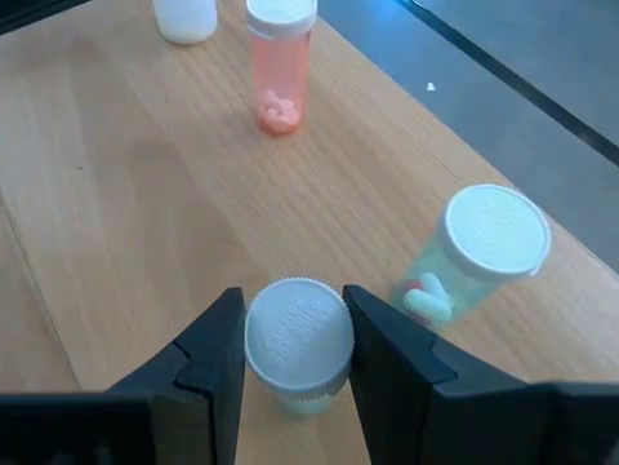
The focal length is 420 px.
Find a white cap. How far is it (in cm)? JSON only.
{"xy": [495, 234], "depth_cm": 10.8}
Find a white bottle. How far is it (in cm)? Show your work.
Pixel: (183, 21)
Endpoints: (157, 22), (217, 22)
Size in the image = 217 - 157 = 60 px
Actual size: about 3.3 cm
Depth = focal length * actual size / size in the image = 420 * 3.3 / 60 = 23.1 cm
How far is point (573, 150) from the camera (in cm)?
141.9
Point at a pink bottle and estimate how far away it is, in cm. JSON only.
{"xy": [280, 18], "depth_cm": 14.9}
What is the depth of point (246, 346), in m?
0.091
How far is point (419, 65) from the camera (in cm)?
162.8
